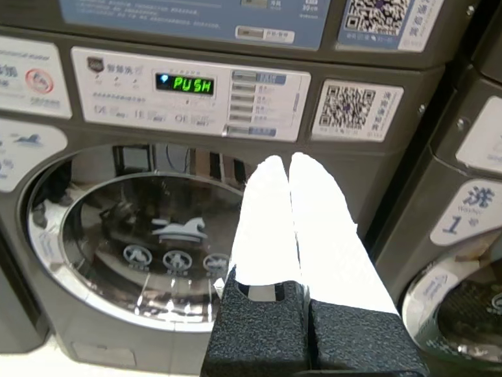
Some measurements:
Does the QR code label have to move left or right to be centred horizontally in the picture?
left

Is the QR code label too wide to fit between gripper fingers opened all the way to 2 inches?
yes

